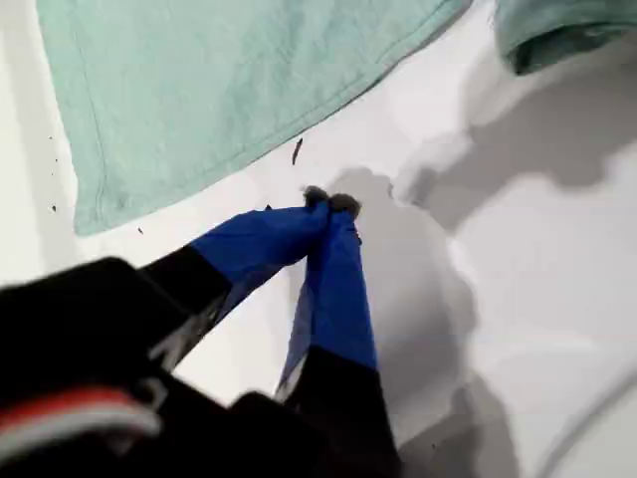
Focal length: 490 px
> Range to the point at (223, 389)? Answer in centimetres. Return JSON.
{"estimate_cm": 24.7}
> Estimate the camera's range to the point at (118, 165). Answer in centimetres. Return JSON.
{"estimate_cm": 26.1}
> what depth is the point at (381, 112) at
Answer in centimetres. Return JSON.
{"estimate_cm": 19.0}
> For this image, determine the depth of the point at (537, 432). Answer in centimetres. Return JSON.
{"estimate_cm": 17.2}
